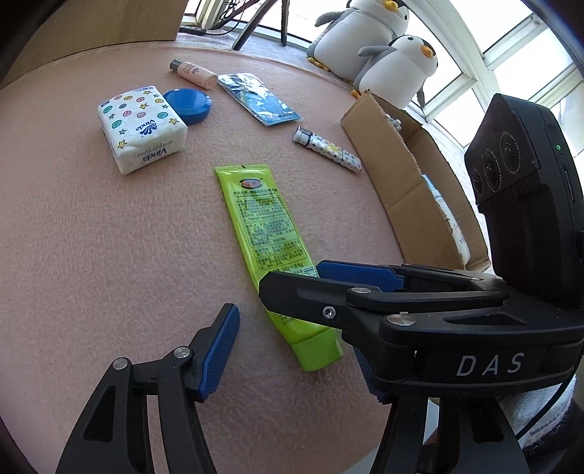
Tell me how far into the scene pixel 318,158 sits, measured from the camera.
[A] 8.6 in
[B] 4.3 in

[A]

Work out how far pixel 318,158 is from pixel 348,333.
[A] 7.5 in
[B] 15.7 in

[A]

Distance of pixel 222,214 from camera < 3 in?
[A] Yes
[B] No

[B]

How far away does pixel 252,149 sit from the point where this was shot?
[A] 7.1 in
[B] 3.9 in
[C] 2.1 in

[A]

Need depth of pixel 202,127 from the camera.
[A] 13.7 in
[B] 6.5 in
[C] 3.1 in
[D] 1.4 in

[B]

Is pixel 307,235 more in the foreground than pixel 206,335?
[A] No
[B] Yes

[A]

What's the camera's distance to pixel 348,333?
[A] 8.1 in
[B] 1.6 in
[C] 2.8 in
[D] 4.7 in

[C]

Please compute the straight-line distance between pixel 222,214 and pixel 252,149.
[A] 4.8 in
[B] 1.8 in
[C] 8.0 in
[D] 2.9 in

[D]

